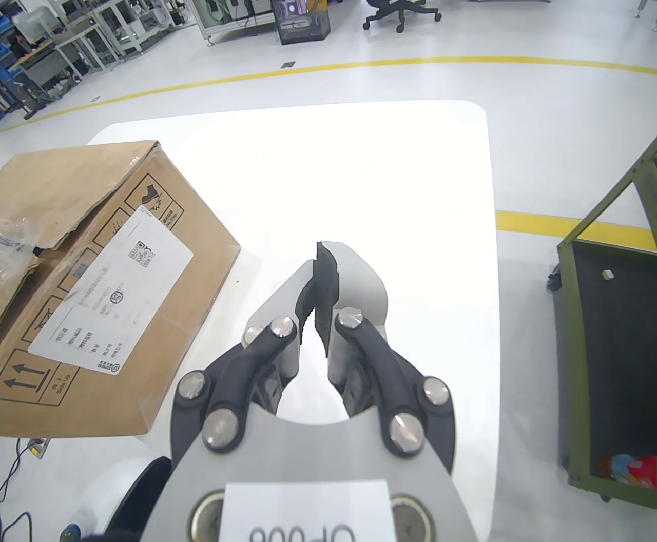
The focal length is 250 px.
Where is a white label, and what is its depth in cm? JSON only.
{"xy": [103, 288], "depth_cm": 18.8}
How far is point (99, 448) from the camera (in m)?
0.242
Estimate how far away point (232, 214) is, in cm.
37.9
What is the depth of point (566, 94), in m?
1.296
